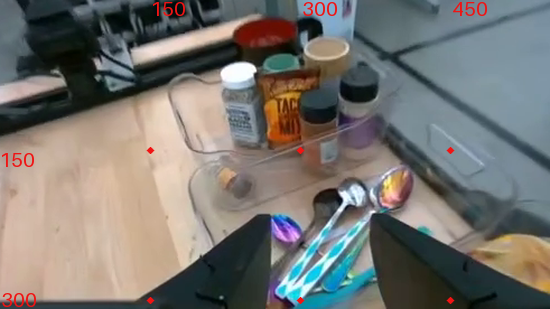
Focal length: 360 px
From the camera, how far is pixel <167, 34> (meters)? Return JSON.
{"value_m": 2.17}
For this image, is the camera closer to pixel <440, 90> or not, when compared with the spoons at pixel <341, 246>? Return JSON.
{"value": false}
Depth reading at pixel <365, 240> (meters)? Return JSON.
{"value_m": 0.39}
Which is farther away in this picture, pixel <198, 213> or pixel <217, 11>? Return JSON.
{"value": "pixel <217, 11>"}
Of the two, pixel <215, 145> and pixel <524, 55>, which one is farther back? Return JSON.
{"value": "pixel <524, 55>"}
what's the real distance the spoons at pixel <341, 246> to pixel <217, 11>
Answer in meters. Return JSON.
{"value_m": 2.13}
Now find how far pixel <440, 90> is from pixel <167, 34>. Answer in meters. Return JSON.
{"value_m": 1.61}
